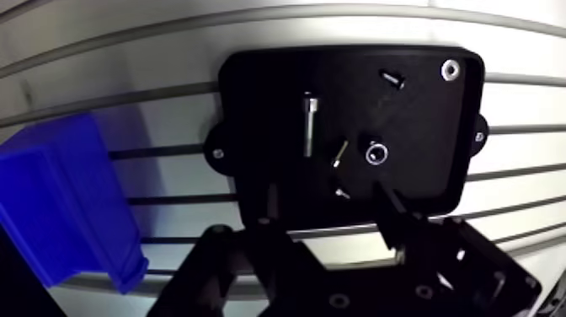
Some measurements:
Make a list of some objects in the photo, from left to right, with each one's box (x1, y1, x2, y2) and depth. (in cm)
blue plastic bin: [0, 115, 148, 293]; 28.5 cm
black plastic tray: [205, 46, 484, 229]; 24.0 cm
silver bolt: [303, 93, 318, 158]; 22.7 cm
small black screw: [380, 71, 405, 90]; 21.6 cm
silver bolt: [441, 60, 460, 81]; 21.8 cm

